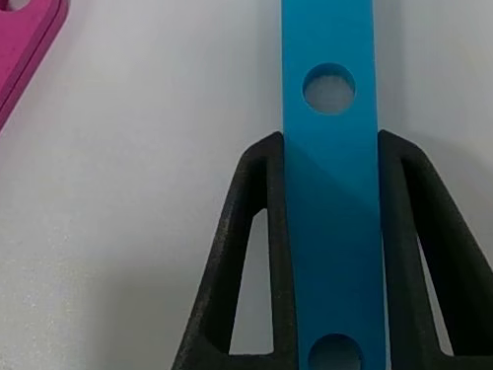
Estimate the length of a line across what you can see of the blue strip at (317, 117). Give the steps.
Actual size ≈ 1.7 cm
Opposite edges: (282, 119), (376, 115)
Size in pixels = sqrt((376 - 282)^2 + (119 - 115)^2) = 94 px
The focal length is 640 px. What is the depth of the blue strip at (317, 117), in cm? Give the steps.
Depth = focal length * actual size / size in pixels = 640 * 1.7 / 94 = 11.6 cm
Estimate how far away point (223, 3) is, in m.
0.127
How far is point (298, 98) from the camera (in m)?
0.120
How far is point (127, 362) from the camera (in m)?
0.117
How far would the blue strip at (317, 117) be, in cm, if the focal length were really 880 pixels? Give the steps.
Depth = focal length * actual size / size in pixels = 880 * 1.7 / 94 = 15.9 cm
